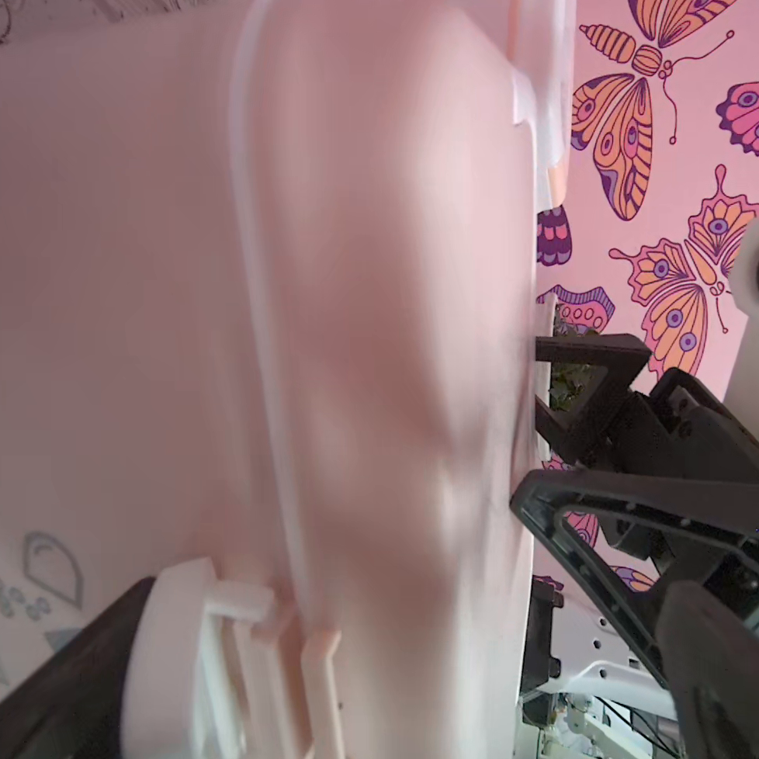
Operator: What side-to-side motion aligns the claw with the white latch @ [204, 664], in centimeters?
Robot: left by 3.3
